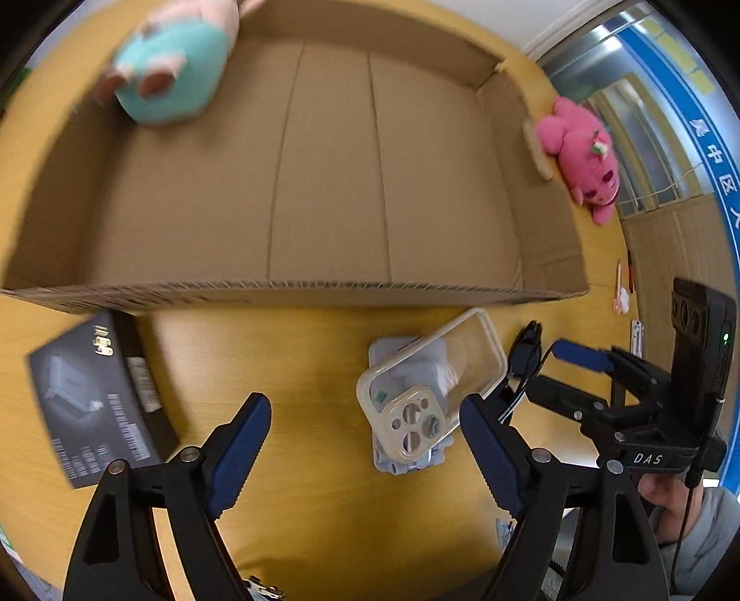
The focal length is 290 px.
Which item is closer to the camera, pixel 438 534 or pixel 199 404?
pixel 199 404

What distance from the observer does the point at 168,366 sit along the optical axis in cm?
16.1

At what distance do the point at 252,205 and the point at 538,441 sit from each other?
0.387m

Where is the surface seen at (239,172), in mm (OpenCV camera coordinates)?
(-99, -113, 186)

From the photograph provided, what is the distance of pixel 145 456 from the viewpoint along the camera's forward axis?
0.111 meters

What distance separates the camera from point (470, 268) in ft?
0.829

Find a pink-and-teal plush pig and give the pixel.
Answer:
[176,74]

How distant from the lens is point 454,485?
0.228m

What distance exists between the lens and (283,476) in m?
0.180

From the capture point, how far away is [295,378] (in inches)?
7.58

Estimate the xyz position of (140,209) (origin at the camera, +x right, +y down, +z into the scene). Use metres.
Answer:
(-0.173, -0.082, 0.154)

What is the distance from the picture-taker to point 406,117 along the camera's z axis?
0.252 metres

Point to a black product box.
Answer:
(88, 398)

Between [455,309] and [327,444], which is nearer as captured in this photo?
[327,444]

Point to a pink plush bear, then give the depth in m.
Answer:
(583, 157), 0.298 m

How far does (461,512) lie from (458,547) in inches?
2.15

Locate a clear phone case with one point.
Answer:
[430, 384]

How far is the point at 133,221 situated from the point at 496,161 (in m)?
0.390

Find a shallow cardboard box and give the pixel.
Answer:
[324,291]

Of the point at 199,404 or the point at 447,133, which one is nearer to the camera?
the point at 199,404

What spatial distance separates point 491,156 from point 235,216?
30.6cm

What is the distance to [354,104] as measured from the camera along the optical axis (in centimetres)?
23.2

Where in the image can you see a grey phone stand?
(383, 456)
